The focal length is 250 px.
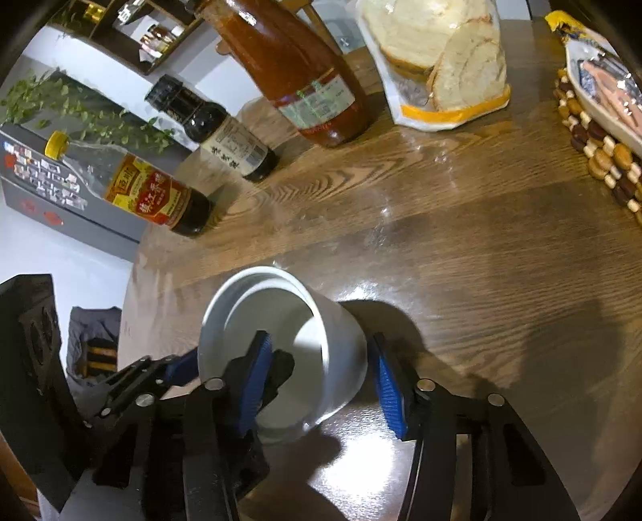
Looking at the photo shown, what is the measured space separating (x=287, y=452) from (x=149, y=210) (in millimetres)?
283

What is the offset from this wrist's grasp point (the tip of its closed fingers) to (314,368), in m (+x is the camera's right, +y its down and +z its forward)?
(-0.004, 0.022, 0.015)

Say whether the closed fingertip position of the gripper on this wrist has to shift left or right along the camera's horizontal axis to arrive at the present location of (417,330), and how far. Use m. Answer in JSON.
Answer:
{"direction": "right", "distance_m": 0.055}

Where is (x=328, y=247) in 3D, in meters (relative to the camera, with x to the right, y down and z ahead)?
(0.007, -0.019, 0.179)

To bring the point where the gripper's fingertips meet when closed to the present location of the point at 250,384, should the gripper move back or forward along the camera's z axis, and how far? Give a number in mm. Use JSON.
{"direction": "back", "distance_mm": 48}

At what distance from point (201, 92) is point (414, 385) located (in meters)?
1.480

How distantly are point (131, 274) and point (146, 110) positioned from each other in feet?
3.266

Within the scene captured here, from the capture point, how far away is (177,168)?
0.487 meters

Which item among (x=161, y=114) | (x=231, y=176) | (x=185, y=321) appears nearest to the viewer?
(x=185, y=321)

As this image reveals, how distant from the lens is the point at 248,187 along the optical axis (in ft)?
0.869

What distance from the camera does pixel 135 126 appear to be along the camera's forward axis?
817 mm

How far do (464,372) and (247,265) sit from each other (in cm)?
19.4

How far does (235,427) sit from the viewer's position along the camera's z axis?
2.45 inches

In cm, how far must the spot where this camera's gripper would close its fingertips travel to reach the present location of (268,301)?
3.7

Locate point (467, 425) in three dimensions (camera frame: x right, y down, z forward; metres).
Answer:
(0.050, 0.052, 0.061)

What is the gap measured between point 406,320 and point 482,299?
4.6 cm

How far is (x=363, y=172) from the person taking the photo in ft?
0.600

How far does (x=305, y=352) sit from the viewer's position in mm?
152

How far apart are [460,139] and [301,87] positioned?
0.405ft

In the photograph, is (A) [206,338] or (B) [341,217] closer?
(A) [206,338]

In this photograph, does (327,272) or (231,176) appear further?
(231,176)

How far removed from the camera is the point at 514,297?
4.06 inches

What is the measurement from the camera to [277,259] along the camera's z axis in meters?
0.204

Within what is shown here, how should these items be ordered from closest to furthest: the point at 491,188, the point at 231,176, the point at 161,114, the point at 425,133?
1. the point at 491,188
2. the point at 425,133
3. the point at 231,176
4. the point at 161,114

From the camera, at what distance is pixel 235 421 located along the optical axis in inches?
2.49

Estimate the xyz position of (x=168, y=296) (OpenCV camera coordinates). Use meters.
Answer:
(-0.214, 0.031, 0.304)

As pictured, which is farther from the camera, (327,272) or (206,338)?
(327,272)
